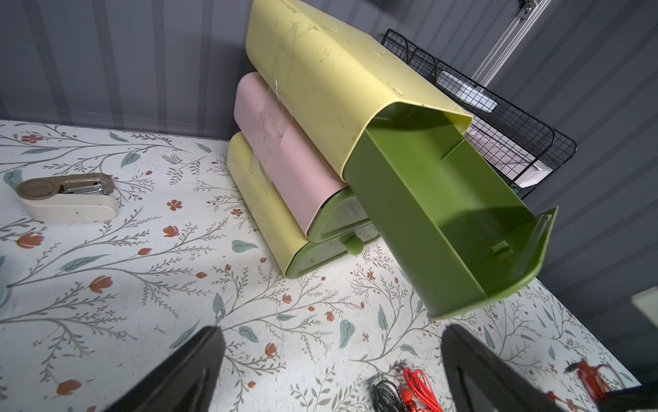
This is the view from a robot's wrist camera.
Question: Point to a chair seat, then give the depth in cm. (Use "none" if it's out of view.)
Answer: none

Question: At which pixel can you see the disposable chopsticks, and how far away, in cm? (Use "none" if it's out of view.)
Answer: none

Question: Find a stapler. Give the pixel, then the depth in cm. (Use "none" if it's out of view.)
Answer: (68, 197), 22.4 cm

